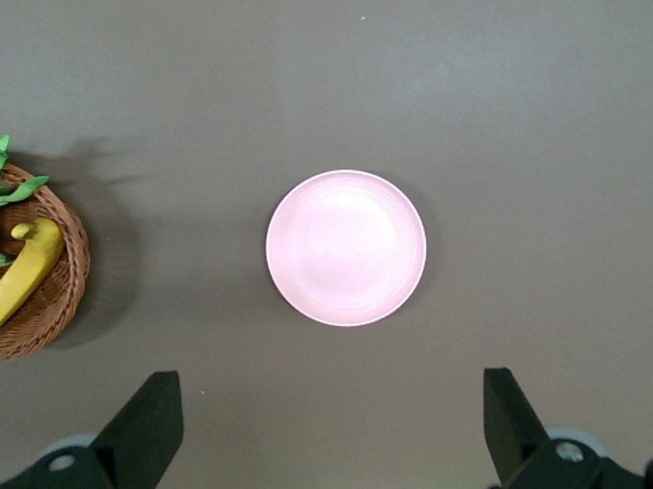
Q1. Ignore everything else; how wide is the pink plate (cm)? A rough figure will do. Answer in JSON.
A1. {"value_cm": 20}

